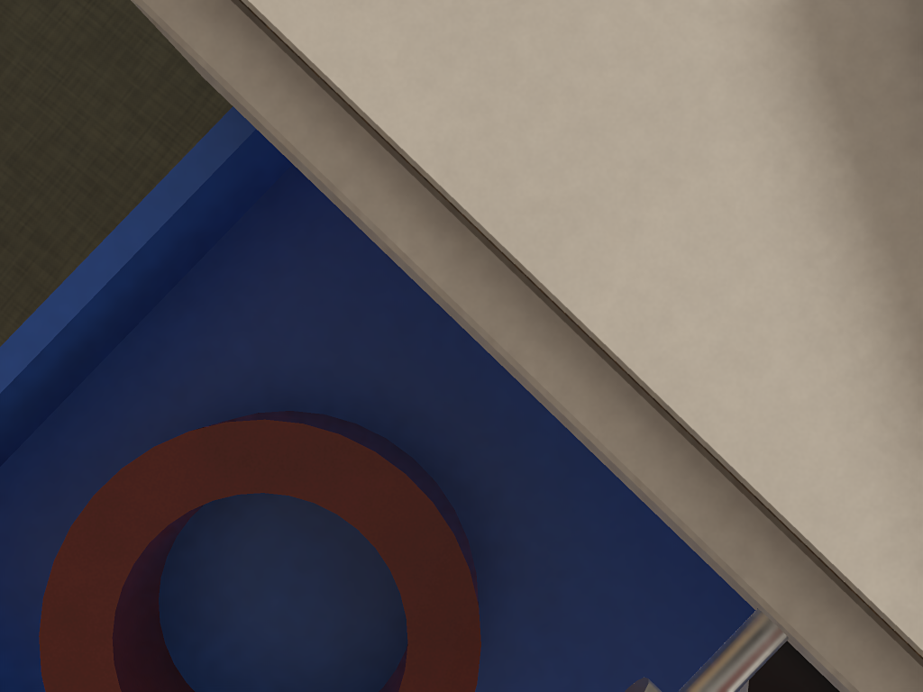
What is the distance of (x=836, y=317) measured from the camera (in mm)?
188

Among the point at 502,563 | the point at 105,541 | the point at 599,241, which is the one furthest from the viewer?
the point at 502,563

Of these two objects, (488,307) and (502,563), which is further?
(502,563)

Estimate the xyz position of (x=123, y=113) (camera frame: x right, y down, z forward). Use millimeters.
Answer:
(-177, -122, 641)

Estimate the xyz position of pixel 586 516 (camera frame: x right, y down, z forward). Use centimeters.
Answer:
(3.7, 5.1, 36.2)

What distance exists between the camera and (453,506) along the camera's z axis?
362mm

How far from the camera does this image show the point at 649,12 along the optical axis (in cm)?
18.8

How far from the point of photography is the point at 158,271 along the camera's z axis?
0.333 metres

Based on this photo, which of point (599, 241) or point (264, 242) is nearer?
point (599, 241)

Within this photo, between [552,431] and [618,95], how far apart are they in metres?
0.186

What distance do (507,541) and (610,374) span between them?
17.2 centimetres

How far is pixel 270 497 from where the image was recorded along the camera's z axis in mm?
362

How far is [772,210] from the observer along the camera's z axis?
7.40 inches

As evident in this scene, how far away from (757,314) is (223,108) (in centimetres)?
49.9

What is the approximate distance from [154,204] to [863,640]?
193 mm

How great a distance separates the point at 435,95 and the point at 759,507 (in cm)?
8.4

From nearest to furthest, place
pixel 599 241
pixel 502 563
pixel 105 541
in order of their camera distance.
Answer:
pixel 599 241
pixel 105 541
pixel 502 563

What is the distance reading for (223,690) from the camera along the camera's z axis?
1.187ft

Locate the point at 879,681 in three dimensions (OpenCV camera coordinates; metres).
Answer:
(0.068, 0.055, 0.198)

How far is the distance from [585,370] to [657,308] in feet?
0.058

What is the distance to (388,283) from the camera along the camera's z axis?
0.362 meters

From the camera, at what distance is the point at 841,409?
0.188 m
